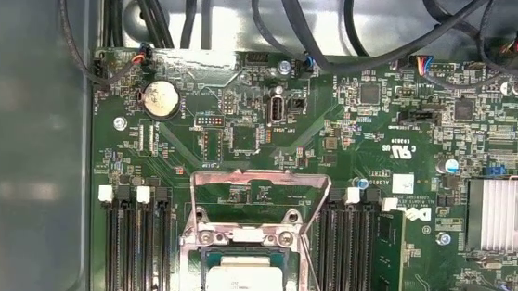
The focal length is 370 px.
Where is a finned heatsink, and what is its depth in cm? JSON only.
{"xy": [495, 198], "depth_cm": 21.4}
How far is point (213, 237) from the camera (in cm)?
21.4
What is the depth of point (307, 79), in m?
0.218
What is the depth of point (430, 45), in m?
0.232
